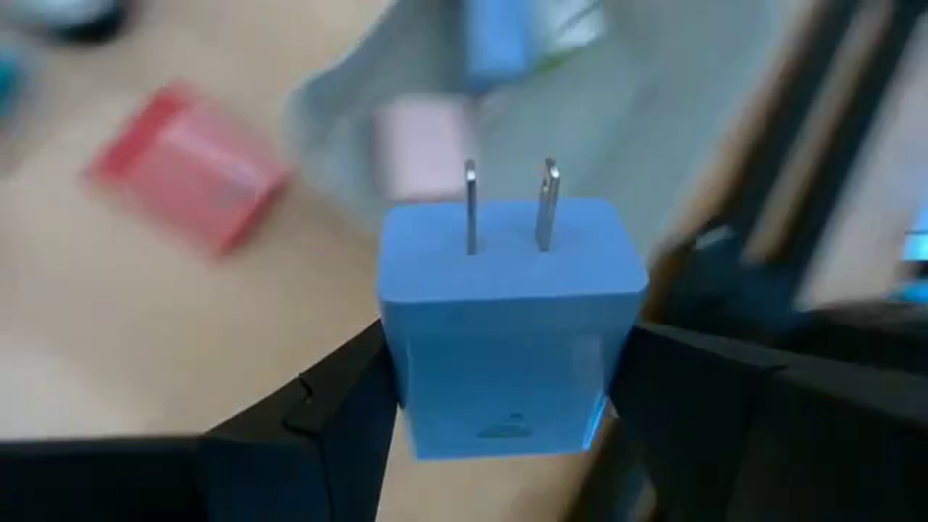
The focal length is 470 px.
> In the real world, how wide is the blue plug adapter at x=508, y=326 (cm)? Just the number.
4.3
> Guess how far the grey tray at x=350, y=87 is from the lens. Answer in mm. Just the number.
227
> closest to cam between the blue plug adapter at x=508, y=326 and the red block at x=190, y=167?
blue plug adapter
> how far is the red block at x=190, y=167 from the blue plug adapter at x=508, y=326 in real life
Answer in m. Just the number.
0.162
